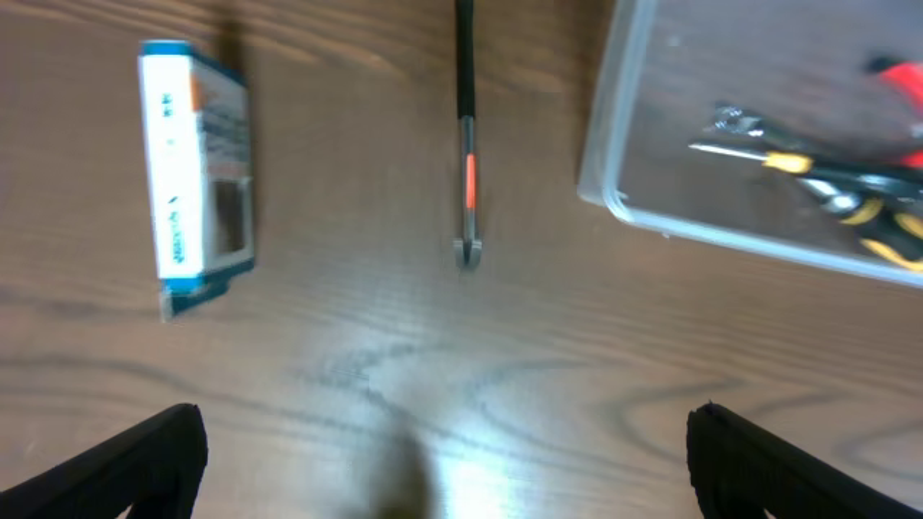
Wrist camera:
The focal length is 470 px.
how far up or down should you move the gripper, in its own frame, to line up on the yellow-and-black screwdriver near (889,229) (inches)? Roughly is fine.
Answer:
The gripper should go 2 in down.
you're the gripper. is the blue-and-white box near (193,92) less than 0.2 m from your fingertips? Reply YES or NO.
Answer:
NO
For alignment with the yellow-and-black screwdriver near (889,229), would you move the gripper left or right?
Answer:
Looks like right.
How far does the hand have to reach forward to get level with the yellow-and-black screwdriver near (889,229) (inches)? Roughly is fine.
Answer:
The yellow-and-black screwdriver near (889,229): 9 in.
